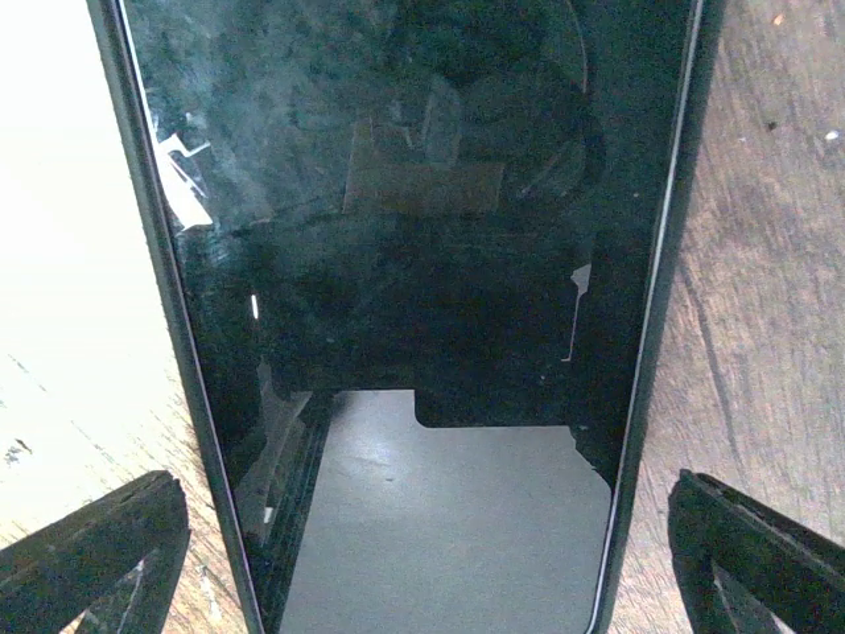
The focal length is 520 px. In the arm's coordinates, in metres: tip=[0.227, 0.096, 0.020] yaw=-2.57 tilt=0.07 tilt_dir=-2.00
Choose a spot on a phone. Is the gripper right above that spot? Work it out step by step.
Phone: at (412, 205)
Going straight down, the gripper lands at: (427, 494)
Gap right in the picture ≈ -0.002 m
Gap up in the picture ≈ 0.054 m
Picture right, in the arm's axes = (cos(yaw), sin(yaw)) = (cos(-2.57), sin(-2.57)) = (-0.841, -0.541)
Picture up, in the arm's axes = (-sin(yaw), cos(yaw)) = (0.541, -0.841)
Move = gap right × picture right + gap up × picture up = -0.002 × (-0.841, -0.541) + 0.054 × (0.541, -0.841) = (0.031, -0.044) m
Goal = tip + move = (0.227, 0.096) + (0.031, -0.044) = (0.258, 0.052) m
Length of the move = √(0.031² + (-0.044)²) = 0.054 m
Lined up (within 0.02 m)? 0.054 ≥ 0.02, so no
